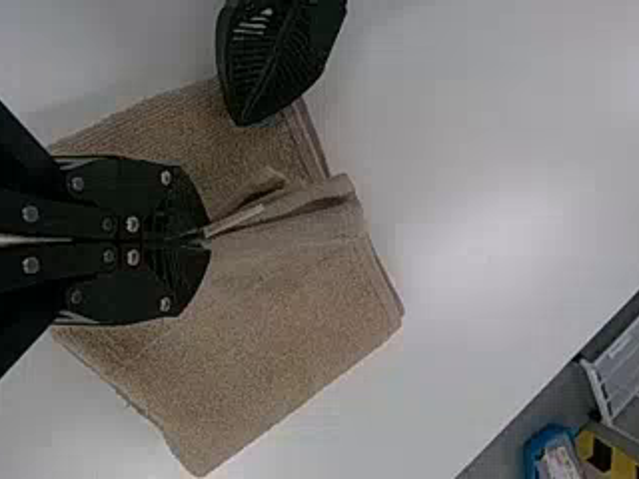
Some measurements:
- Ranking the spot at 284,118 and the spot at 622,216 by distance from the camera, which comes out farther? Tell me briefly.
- the spot at 622,216
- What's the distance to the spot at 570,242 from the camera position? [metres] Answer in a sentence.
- Its depth is about 0.417 m.
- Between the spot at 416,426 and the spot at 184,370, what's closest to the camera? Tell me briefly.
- the spot at 184,370
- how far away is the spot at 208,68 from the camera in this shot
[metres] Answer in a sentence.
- It's about 0.265 m away.
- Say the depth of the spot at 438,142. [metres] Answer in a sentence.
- The spot at 438,142 sits about 0.334 m away.
